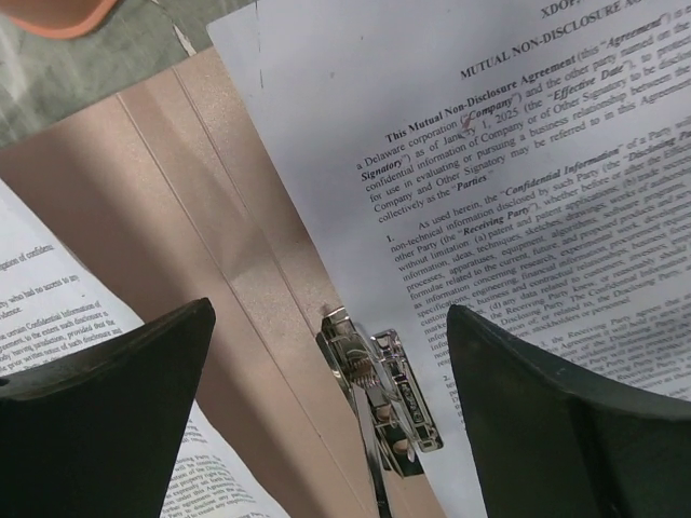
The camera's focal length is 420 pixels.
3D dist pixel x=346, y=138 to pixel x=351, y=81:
0.7 inches
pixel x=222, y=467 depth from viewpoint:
7.9 inches
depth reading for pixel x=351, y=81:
5.3 inches
